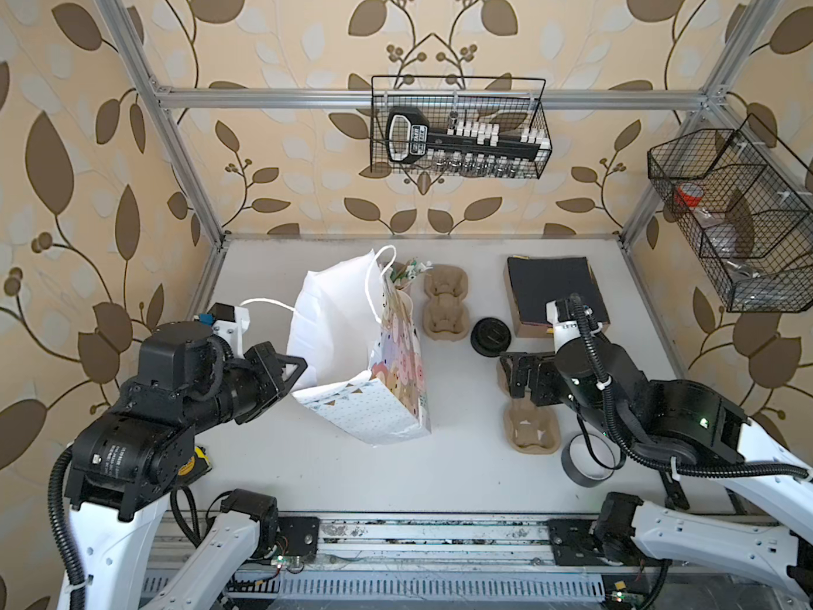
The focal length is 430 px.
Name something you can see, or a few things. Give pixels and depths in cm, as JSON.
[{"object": "black socket set rack", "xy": [466, 142], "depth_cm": 85.2}]
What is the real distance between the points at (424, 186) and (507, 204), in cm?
24.0
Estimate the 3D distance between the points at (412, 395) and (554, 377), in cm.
21.6
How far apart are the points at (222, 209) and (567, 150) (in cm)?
92.5
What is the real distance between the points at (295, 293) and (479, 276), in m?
0.600
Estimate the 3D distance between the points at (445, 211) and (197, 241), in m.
0.692
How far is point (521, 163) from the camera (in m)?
0.875
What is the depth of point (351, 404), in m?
0.597
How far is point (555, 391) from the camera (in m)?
0.571
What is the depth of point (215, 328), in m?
0.541
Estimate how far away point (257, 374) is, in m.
0.513
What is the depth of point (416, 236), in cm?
127.3
